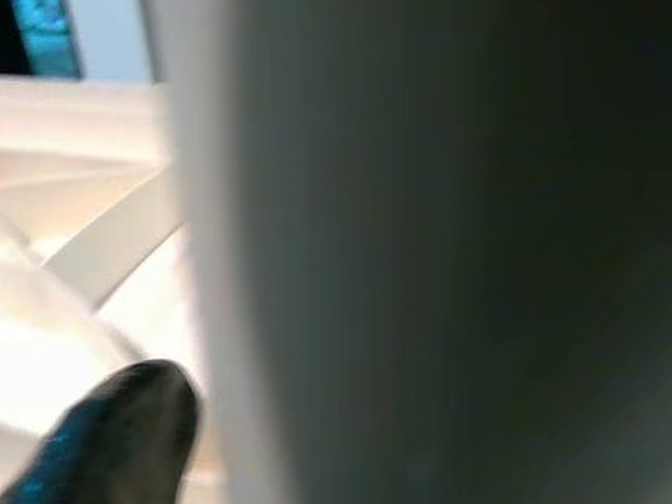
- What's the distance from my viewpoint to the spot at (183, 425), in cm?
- 8.4 centimeters
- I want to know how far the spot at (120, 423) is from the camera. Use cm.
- 7.3 centimeters
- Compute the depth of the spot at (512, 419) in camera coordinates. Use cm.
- 5.9 centimeters
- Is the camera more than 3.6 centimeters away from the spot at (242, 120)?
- Yes
